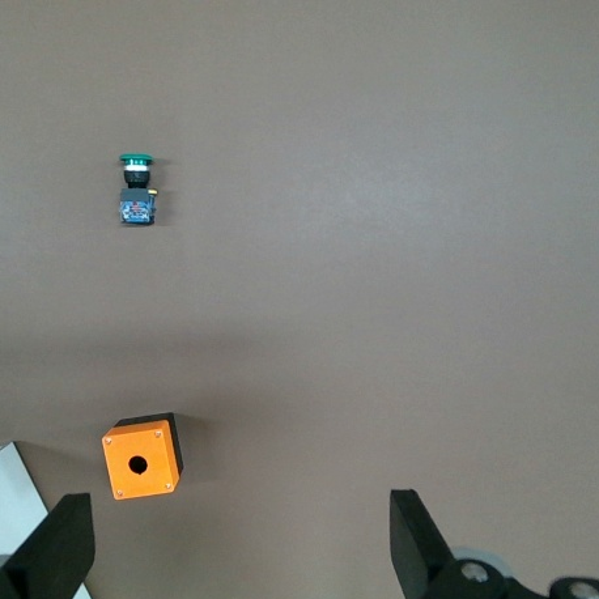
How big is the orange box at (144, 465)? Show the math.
True size ≈ 9.1 cm
Opposite edges: (136, 418), (150, 494)
Size in the image = sqrt((150 - 136)^2 + (494 - 418)^2) = 77 px
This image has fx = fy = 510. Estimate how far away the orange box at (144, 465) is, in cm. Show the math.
Distance = focal length * true size / size in the image = 510 * 9.1 / 77 = 60.3 cm
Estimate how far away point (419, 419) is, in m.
0.635
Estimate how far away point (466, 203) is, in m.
0.601
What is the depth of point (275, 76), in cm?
58.8
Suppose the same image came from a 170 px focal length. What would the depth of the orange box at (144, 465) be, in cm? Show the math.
Distance = focal length * true size / size in the image = 170 * 9.1 / 77 = 20.1 cm
